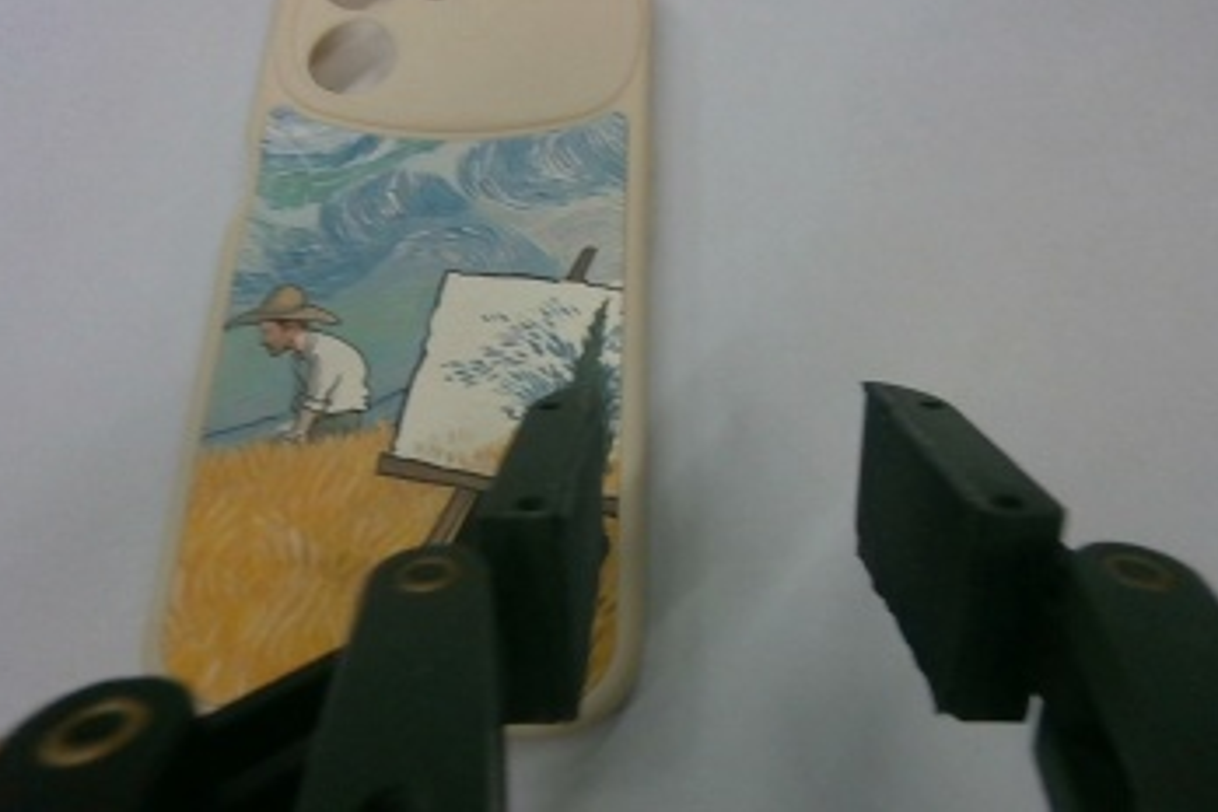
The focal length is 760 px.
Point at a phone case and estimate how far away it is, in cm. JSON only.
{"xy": [439, 250], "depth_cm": 14.5}
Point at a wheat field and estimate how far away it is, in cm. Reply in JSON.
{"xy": [299, 519], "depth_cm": 12.7}
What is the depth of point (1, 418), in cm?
14.6
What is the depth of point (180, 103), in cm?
17.1
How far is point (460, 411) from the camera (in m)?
0.134
